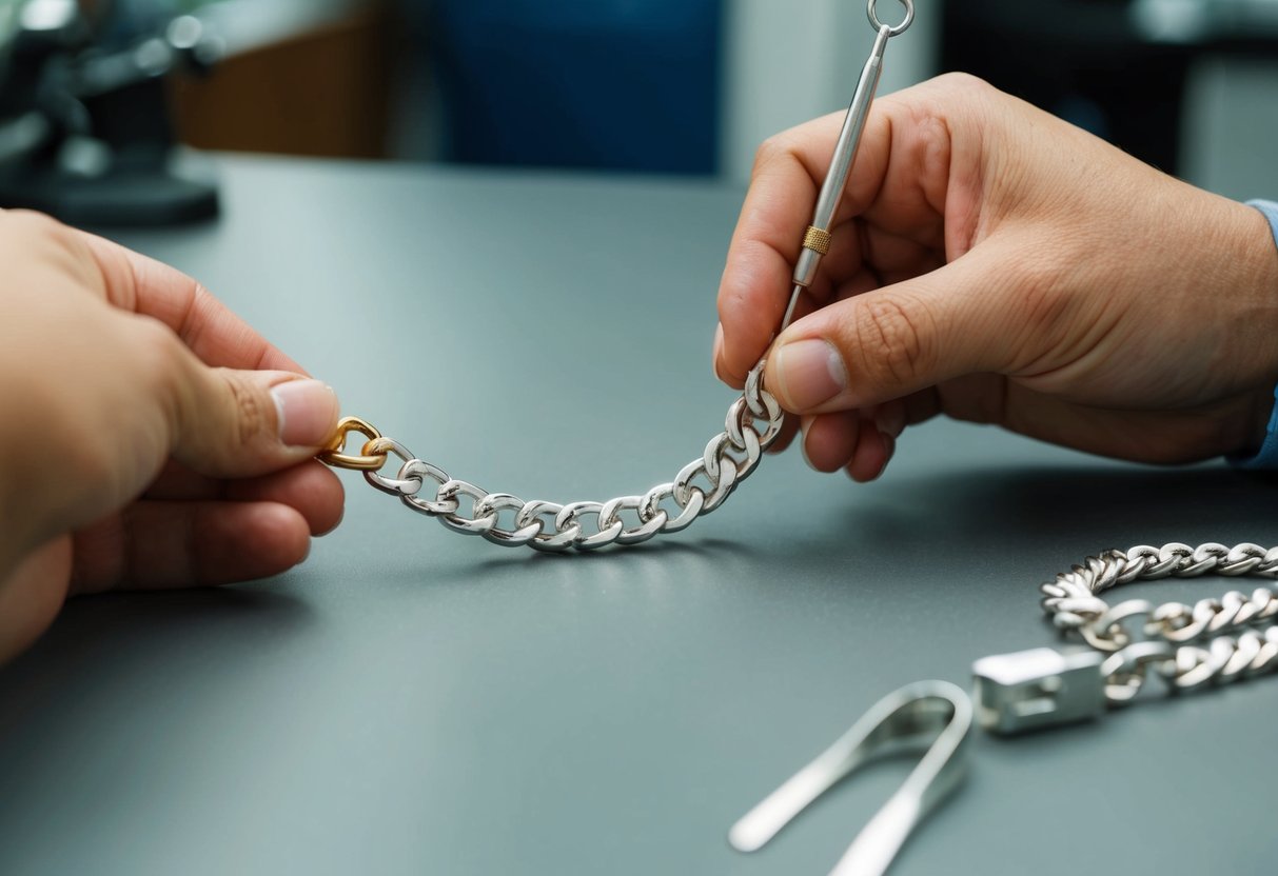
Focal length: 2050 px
[request] Give me the range from the camera to the clasp.
[reply] Approximately 40.5 centimeters.
[request] Along the viewing direction, how far away is pixel x=765, y=642?
[reply] Approximately 43.7 centimeters.
[request] Estimate how far from the lens pixel x=734, y=612 is.
[reply] Approximately 45.1 centimeters.
[request] What depth does the camera see pixel x=181, y=721 at?
[reply] Approximately 41.2 centimeters.
[request] How long would a straight line from pixel x=765, y=642 to the clasp at x=1038, y=689 be?
[reply] Approximately 6.2 centimeters.
[request] Give me the depth of pixel x=594, y=603.
[reply] Approximately 45.7 centimeters.
